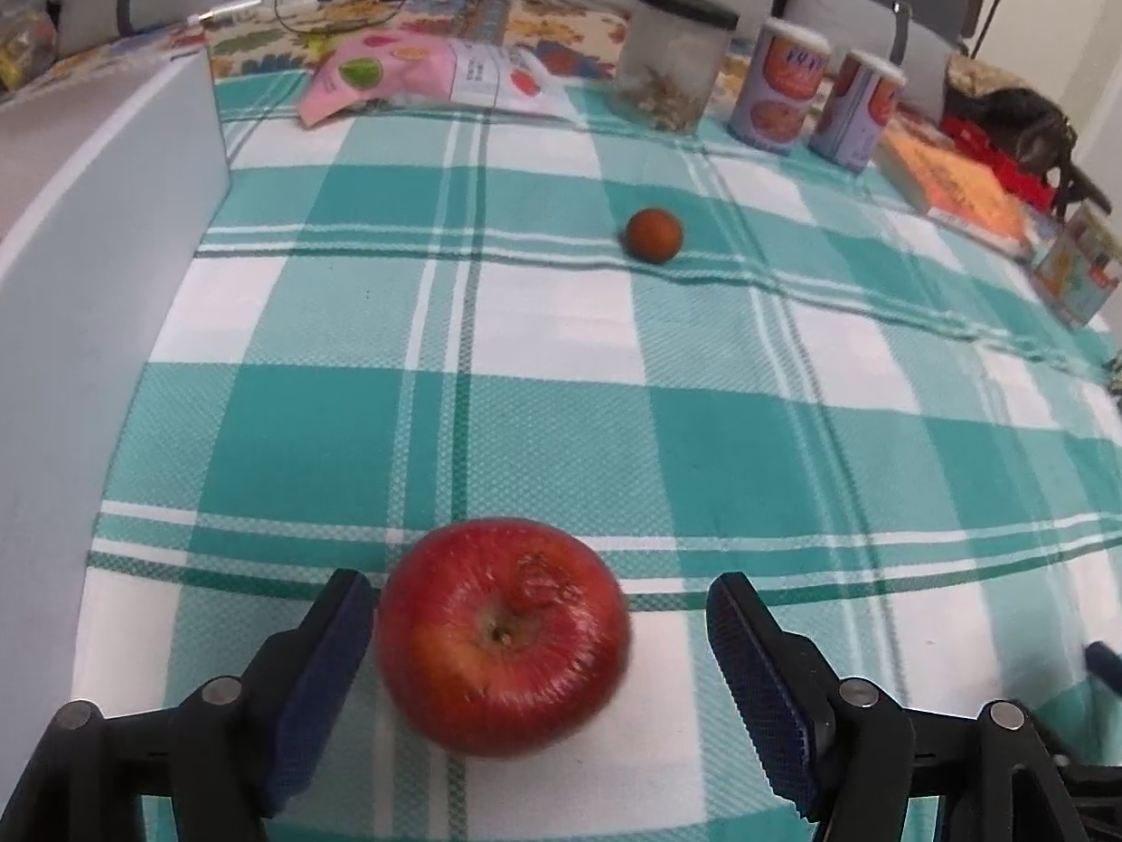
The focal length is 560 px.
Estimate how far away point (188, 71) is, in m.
0.20
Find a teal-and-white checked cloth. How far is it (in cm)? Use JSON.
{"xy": [589, 395], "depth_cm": 23.4}
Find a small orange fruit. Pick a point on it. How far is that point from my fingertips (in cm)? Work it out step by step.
Where the fingertips would meet: at (535, 577), depth ≈ 13.1 cm
Small orange fruit: at (653, 234), depth ≈ 28.0 cm
Ahead = object depth - fingertip depth = 28.0 - 13.1 = 14.9 cm
Right of the fingertips ≈ 6.2 cm
Down from the fingertips ≈ -14.0 cm
Total distance = √(ahead² + right² + down²) = √(14.9² + 6.2² + (-14.0)²) = 21.4 cm
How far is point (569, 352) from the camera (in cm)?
24.6
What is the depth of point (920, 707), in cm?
16.7
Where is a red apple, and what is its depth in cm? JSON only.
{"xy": [504, 635], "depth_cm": 12.5}
